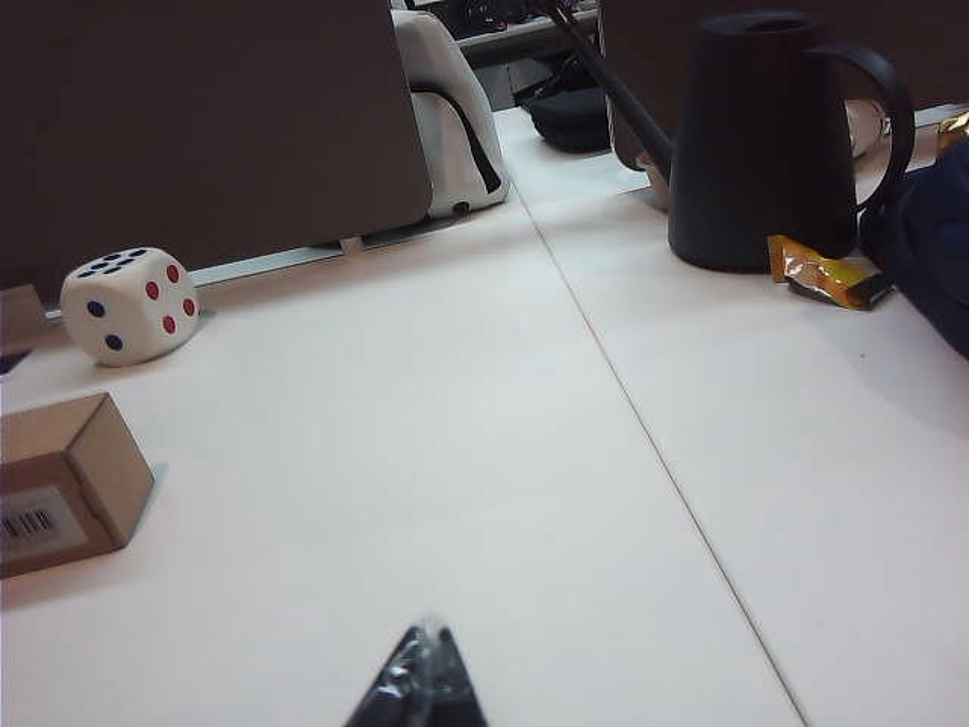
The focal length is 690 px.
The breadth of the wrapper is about 30 millimeters.
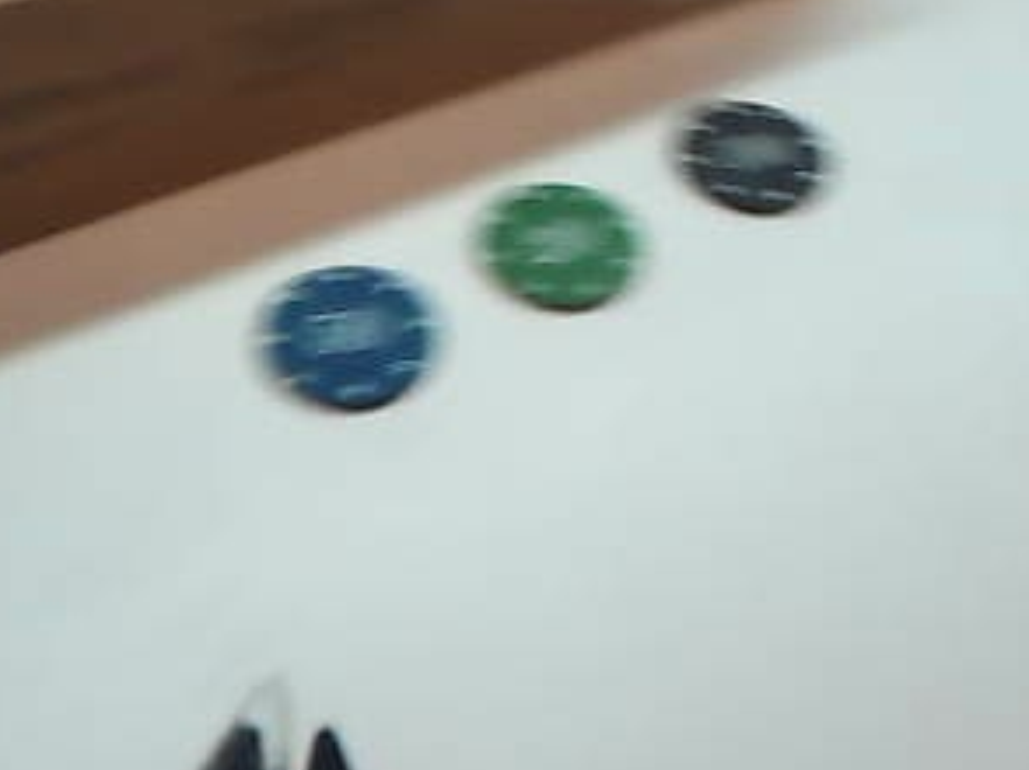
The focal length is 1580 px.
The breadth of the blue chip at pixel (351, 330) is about 38 millimeters.
